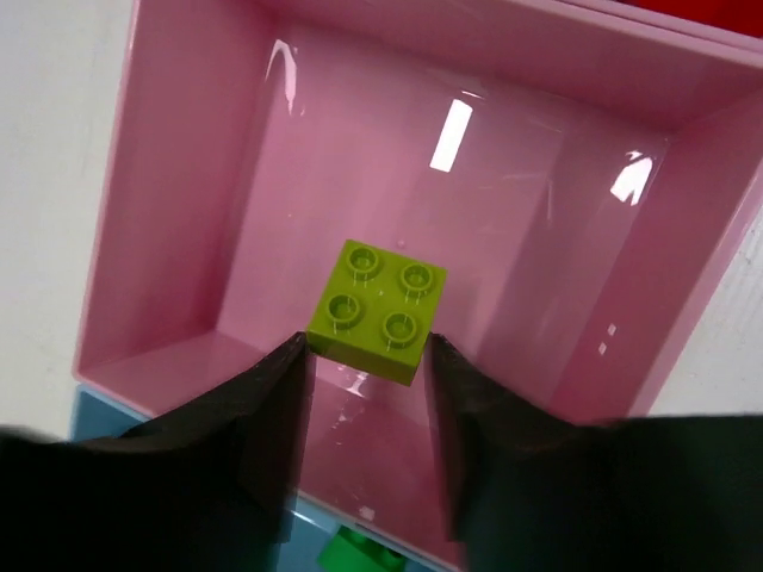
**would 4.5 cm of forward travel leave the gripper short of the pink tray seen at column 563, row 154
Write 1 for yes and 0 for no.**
1

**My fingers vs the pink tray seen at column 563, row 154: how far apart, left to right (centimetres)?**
right: 7.1

